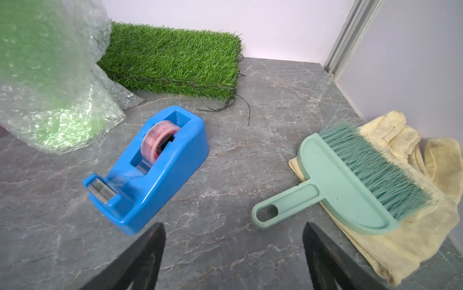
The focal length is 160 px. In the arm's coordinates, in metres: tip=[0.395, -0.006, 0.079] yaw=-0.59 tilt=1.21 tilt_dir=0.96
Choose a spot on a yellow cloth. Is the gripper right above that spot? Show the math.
Yellow cloth: pixel (400, 238)
Spot straight below the gripper: (229, 256)
Error right in the picture ~ 0.159 m
Error up in the picture ~ 0.015 m
Picture right, in the arm's axes = (cos(yaw), sin(yaw)) = (cos(-0.59), sin(-0.59)) = (0.831, -0.556)
Picture up, in the arm's axes = (-sin(yaw), cos(yaw)) = (0.556, 0.831)
Move = error right * picture right + error up * picture up = 0.159 * (0.831, -0.556) + 0.015 * (0.556, 0.831) = (0.140, -0.076) m
Goal = tip + move = (0.395, -0.006) + (0.140, -0.076) = (0.535, -0.082) m
Distance to move = sqrt(0.140**2 + (-0.076)**2) = 0.159 m
Lined up (within 0.02 m)? 0.159 >= 0.02, so no
